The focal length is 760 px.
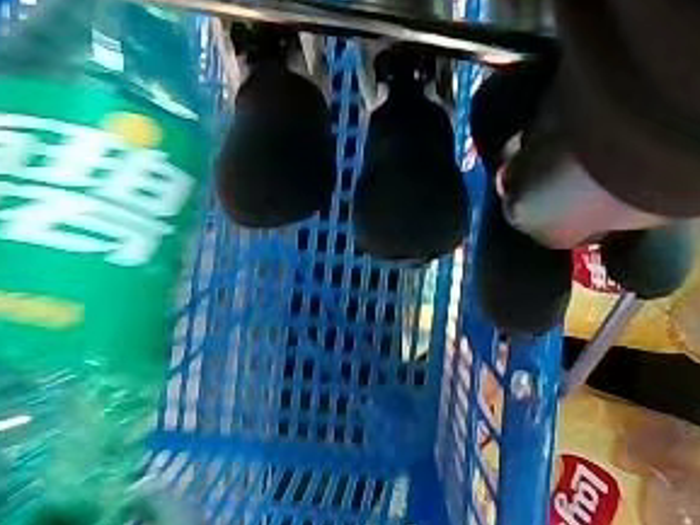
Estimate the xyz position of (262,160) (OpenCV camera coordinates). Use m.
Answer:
(-0.014, -0.017, 0.129)

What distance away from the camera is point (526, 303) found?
0.12m

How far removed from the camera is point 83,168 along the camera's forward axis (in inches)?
5.91

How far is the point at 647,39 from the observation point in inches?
2.45

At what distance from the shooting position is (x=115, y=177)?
0.15 m

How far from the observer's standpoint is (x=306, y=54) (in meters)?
0.14

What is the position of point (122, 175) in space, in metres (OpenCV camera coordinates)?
(-0.044, -0.017, 0.153)

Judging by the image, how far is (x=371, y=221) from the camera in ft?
0.43

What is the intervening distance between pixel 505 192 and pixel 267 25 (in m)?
0.05

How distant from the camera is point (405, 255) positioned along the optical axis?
132 mm

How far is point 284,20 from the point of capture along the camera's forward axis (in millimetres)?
116

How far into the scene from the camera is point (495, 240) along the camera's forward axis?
12.7 cm

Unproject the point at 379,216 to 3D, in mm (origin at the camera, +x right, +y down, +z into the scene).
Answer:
(5, -8, 130)
